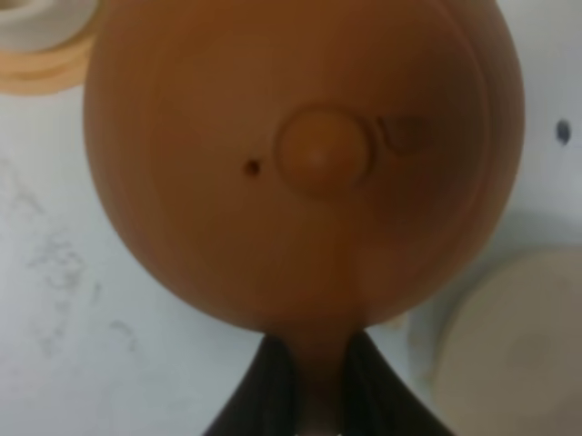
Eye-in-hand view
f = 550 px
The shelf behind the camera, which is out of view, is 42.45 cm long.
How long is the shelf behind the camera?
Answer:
The shelf behind the camera is 42.45 cm long.
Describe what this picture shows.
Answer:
A close-up of a brown, see-through round lid with a knob, held by a dark gripper over a pale surface with other round items near the edges.
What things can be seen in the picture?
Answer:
A brown lid with a knob, dark gripper fingers, a beige round object, a white object on an orange-tan round base, and a pale marked surface.
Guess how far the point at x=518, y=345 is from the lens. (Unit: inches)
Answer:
9.2
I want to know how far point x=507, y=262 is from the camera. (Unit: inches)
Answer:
9.3
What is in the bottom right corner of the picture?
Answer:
A pale beige round object
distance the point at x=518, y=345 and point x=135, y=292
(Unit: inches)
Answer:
6.2
